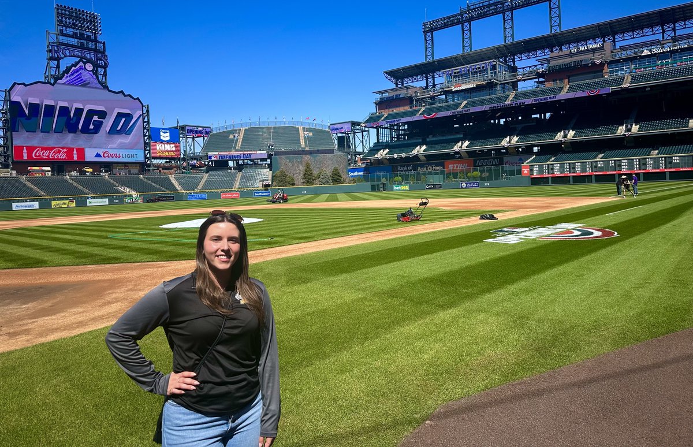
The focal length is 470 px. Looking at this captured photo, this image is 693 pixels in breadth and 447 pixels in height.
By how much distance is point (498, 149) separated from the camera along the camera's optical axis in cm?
7912

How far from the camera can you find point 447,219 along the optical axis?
23281 mm

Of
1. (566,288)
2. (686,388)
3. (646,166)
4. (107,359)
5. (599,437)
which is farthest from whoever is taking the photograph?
(646,166)

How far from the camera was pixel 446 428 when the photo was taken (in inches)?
165

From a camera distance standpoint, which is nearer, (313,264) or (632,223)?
(313,264)

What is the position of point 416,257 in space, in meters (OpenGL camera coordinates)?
(1.83, -0.91, -12.29)

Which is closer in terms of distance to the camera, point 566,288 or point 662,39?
point 566,288

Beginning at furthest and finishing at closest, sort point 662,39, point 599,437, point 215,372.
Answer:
point 662,39
point 599,437
point 215,372

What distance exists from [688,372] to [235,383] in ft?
16.5

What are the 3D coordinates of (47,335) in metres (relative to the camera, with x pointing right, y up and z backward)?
(-4.76, -1.79, -7.43)

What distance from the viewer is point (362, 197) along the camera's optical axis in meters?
54.8

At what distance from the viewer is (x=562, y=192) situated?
1695 inches

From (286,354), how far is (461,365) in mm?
2186

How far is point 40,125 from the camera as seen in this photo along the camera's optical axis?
69.4 m

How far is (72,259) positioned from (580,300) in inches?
592

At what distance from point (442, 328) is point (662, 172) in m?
58.5

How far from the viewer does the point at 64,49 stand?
255ft

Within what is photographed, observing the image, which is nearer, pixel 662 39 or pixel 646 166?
pixel 646 166

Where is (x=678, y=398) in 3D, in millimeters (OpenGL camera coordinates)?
(3247, -1716, -4562)

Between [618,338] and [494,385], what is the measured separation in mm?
2308

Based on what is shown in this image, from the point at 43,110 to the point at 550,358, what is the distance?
3206 inches

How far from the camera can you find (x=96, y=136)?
75.6 meters

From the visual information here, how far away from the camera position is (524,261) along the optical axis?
1104 cm
